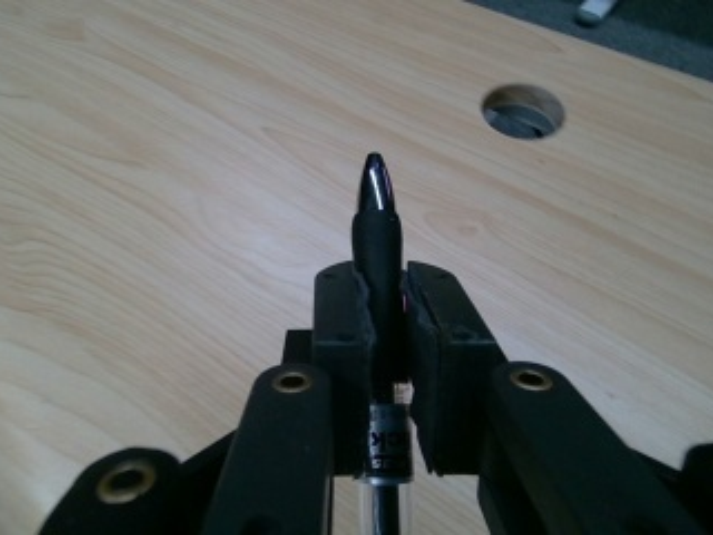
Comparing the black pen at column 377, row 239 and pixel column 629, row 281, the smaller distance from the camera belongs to the black pen at column 377, row 239.
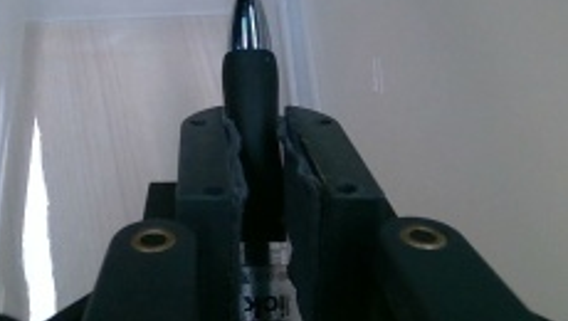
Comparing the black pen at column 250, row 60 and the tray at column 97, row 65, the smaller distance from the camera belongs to the black pen.
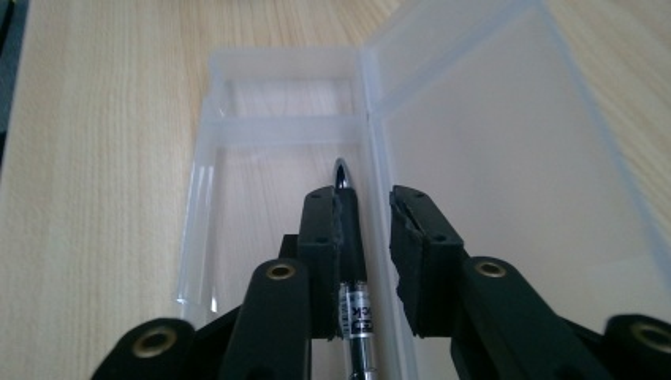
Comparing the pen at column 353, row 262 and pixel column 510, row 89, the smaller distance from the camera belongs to the pen at column 353, row 262.
